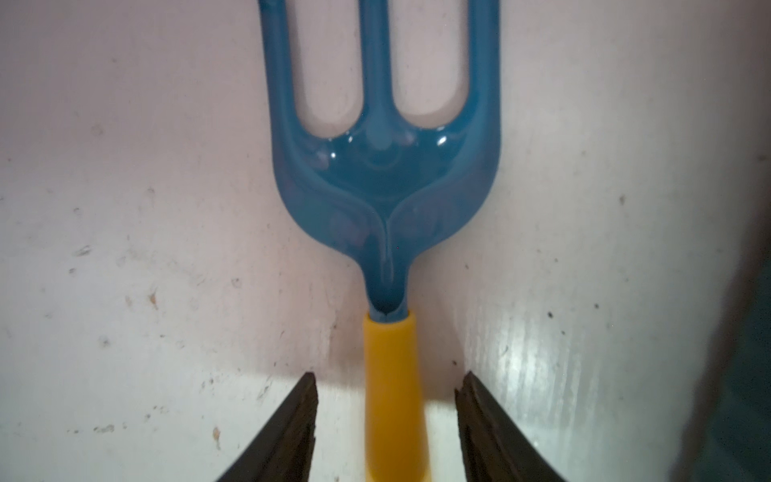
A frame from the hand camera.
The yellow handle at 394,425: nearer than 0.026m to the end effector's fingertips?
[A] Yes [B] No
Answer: [A] Yes
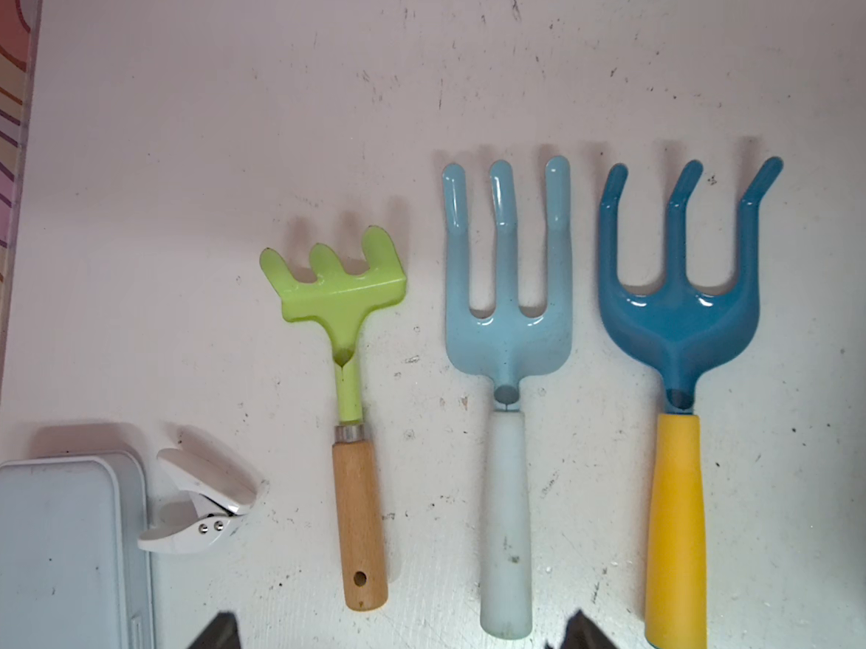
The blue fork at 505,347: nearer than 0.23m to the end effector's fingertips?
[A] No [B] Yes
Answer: [B] Yes
